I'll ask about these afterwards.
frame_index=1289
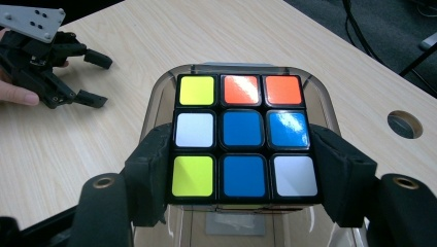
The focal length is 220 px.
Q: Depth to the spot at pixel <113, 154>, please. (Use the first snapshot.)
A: About 32 centimeters.
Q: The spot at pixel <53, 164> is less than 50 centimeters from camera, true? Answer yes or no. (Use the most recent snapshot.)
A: Yes.
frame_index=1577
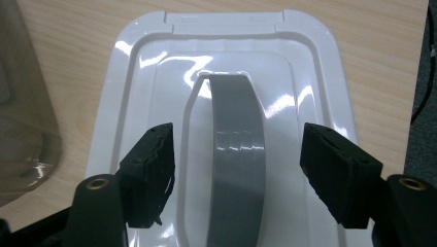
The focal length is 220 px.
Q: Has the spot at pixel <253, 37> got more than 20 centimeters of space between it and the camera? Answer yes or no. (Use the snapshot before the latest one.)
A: Yes.
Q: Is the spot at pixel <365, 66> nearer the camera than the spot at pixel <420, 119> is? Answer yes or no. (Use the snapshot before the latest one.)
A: No.
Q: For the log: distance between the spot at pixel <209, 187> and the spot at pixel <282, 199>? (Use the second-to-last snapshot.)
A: About 3 centimeters.
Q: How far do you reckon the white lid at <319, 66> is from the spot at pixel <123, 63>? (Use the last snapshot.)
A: About 14 centimeters.
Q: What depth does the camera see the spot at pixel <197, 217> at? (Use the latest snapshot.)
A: About 14 centimeters.
